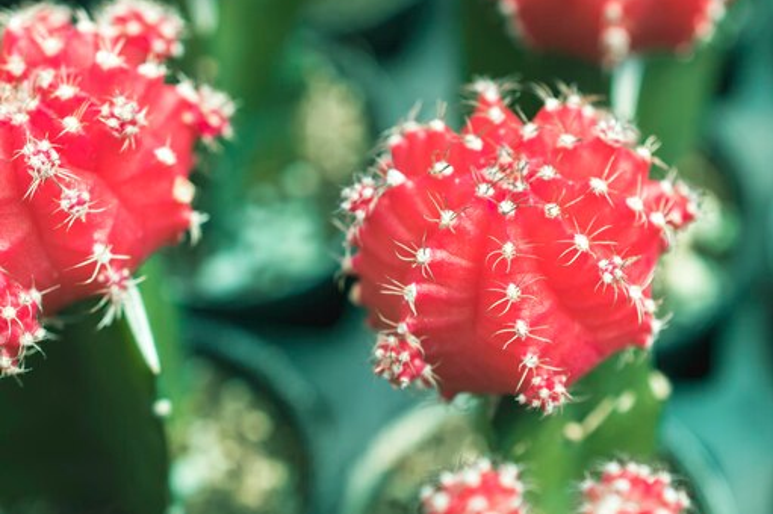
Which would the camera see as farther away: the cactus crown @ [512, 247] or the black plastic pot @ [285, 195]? The black plastic pot
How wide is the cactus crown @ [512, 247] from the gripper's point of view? 3.8 centimeters
